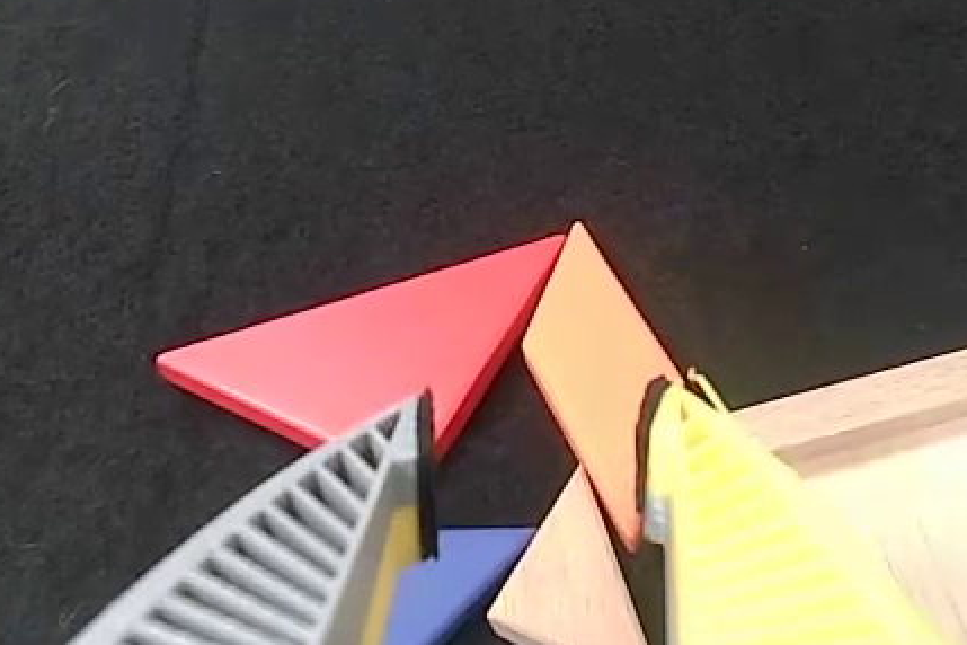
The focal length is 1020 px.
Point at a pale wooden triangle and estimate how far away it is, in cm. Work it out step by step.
Location: (578, 605)
Opposite edges: (501, 635), (626, 591)
Apparent span = sqrt((626 - 501)^2 + (635 - 591)^2) = 133 px
Physical span ≈ 2.3 cm
Distance from the camera = focal length * physical span / apparent span = 1020 * 2.3 / 133 = 17.6 cm
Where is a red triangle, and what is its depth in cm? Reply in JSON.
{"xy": [386, 357], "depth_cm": 20.9}
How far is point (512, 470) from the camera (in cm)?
19.9
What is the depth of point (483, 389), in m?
0.207
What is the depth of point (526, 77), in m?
0.268
